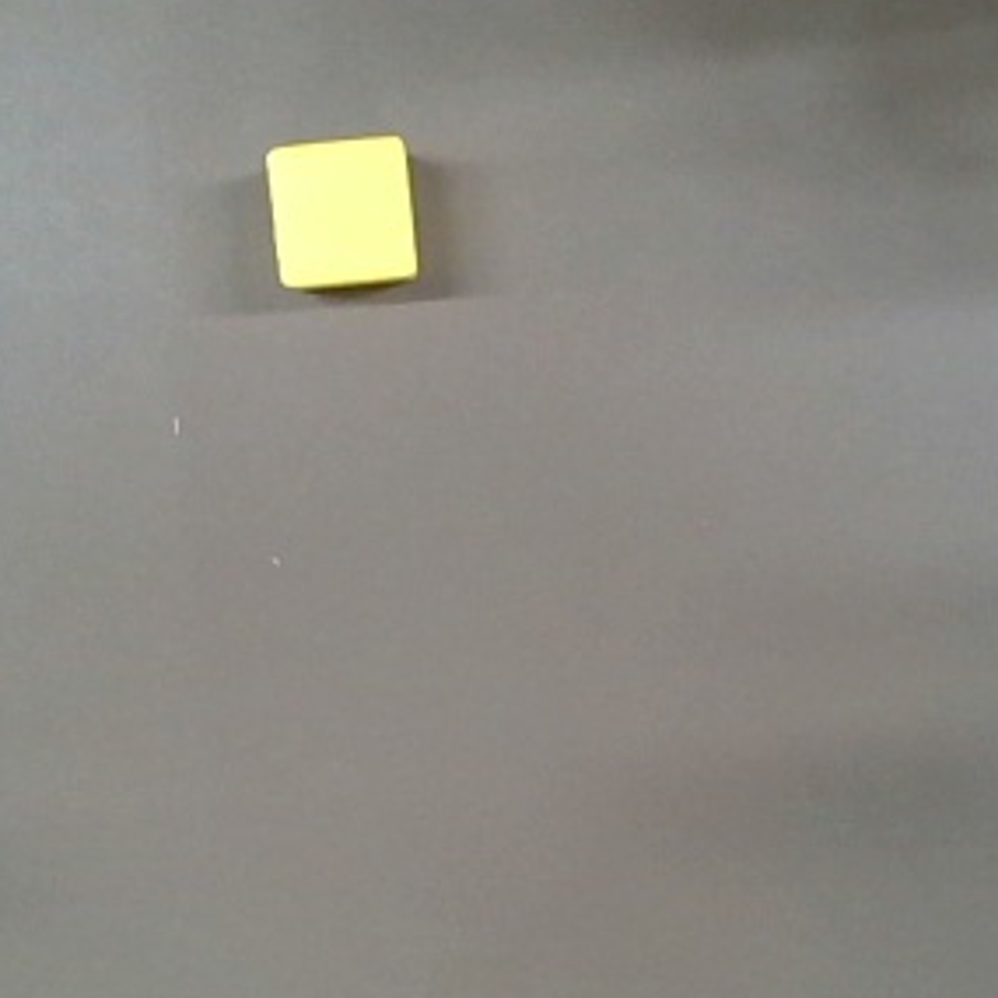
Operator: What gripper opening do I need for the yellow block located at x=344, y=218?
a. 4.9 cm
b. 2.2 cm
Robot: a
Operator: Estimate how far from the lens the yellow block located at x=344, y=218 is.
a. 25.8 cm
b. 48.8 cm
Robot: b
